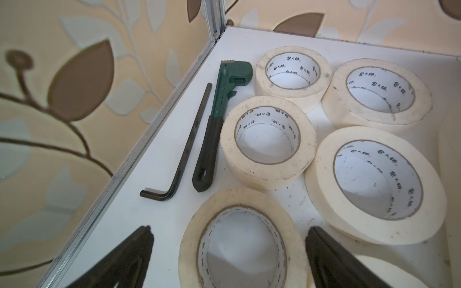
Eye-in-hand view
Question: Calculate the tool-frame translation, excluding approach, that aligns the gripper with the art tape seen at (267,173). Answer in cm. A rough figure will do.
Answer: Right by 4 centimeters, then down by 2 centimeters.

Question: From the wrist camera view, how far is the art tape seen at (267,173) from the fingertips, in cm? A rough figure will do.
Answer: 9 centimeters.

